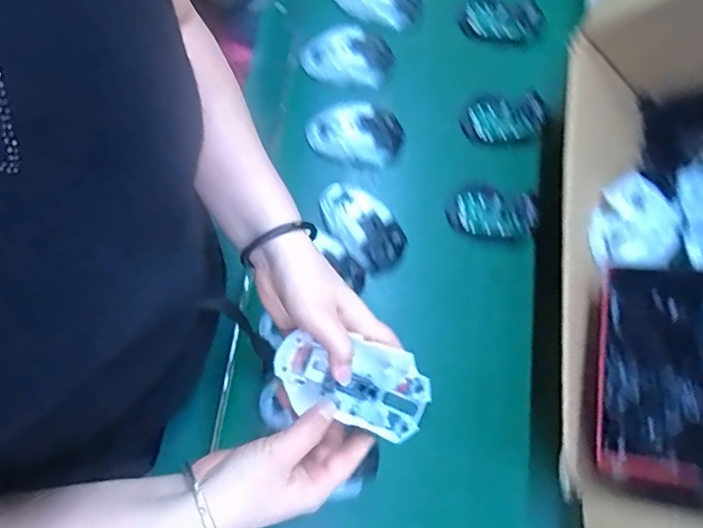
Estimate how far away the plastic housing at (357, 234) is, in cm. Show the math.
Edges: (328, 186), (397, 264)
True size ≈ 12.1 cm
Size in pixels = √((397 − 328)² + (264 − 186)²) = 104 px
Focal length ≈ 540 px
Depth = focal length × true size ÷ size in pixels = 540 × 12.1 ÷ 104 = 62.8 cm
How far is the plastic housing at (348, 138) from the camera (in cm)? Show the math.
Edges: (306, 123), (403, 143)
True size ≈ 12.1 cm
Size in pixels = √((403 − 306)² + (143 − 123)²) = 99 px
Depth = focal length × true size ÷ size in pixels = 540 × 12.1 ÷ 99 = 66.0 cm
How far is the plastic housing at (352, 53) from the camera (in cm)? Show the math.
Edges: (302, 48), (393, 62)
True size ≈ 11.8 cm
Size in pixels = √((393 − 302)² + (62 − 48)²) = 92 px
Depth = focal length × true size ÷ size in pixels = 540 × 11.8 ÷ 92 = 69.3 cm
